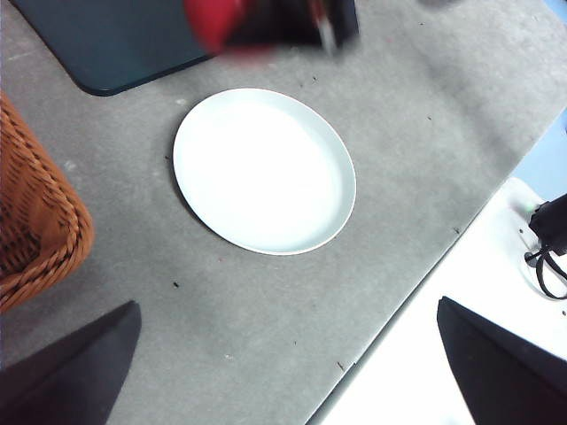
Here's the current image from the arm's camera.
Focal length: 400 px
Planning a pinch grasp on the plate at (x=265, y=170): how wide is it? 7.4 inches
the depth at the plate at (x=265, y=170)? 16.2 inches
